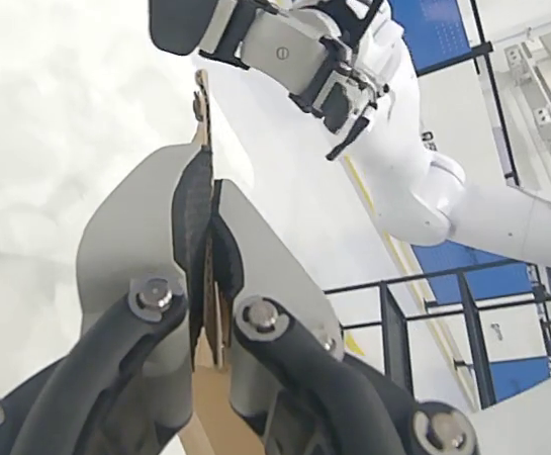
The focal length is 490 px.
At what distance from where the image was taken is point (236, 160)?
77.7 centimetres

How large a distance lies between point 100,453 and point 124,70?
1.737 ft

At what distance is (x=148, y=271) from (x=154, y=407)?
0.025 metres

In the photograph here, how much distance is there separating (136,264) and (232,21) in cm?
25.4

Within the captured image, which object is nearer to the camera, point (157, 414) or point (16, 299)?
point (157, 414)

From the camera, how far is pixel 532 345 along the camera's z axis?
4074mm

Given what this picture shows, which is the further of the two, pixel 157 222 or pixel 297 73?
pixel 297 73

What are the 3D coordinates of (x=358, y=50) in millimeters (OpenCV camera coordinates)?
(66, -140, 383)

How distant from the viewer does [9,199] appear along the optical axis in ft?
1.171

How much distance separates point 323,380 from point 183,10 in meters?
0.270

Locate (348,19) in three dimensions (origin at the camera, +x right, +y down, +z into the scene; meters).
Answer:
(0.057, -0.161, 0.372)

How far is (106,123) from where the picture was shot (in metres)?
0.488

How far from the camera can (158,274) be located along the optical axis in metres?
0.091

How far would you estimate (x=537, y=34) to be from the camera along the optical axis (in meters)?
5.410

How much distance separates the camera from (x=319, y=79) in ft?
1.086

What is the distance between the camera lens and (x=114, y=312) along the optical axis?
3.27 inches

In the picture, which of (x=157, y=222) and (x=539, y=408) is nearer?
(x=157, y=222)

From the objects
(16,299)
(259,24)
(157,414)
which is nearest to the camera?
(157,414)

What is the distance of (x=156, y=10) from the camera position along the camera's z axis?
0.931 feet

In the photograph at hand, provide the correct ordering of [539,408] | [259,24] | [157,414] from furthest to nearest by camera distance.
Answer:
[539,408], [259,24], [157,414]

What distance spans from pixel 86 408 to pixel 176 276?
0.031m

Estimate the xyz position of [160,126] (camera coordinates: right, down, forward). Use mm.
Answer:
(-143, -125, 585)

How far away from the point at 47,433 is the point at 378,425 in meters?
0.046
